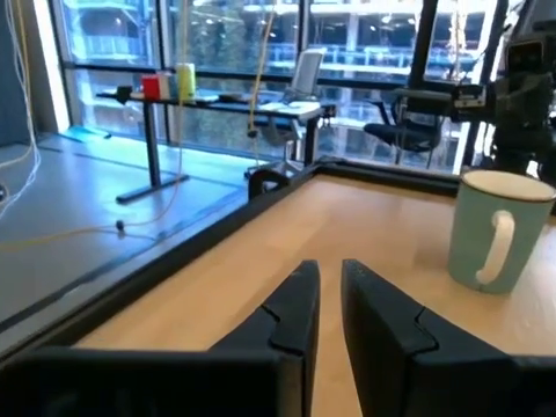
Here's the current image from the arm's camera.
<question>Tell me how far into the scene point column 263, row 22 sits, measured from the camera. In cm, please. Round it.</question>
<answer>330 cm.</answer>
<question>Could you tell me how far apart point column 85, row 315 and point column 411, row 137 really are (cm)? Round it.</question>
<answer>251 cm.</answer>
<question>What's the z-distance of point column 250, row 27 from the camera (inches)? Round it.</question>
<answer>132 in.</answer>
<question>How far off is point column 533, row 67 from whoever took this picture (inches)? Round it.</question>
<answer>19 in.</answer>
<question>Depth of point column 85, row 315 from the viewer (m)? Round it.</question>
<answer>0.34 m.</answer>
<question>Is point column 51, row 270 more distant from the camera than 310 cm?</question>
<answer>No.</answer>
